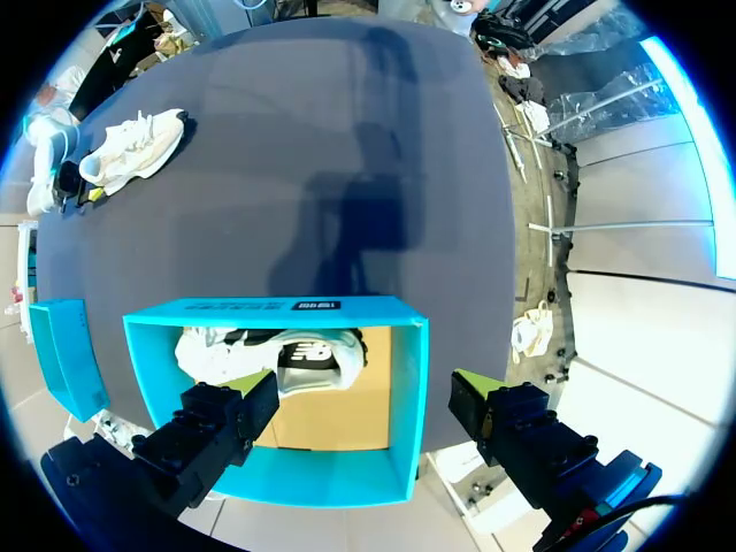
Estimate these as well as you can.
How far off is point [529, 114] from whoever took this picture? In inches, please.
45
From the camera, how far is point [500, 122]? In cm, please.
113
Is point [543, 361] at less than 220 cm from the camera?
Yes.
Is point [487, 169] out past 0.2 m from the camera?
Yes.
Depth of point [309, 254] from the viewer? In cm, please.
35
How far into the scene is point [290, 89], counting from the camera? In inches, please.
12
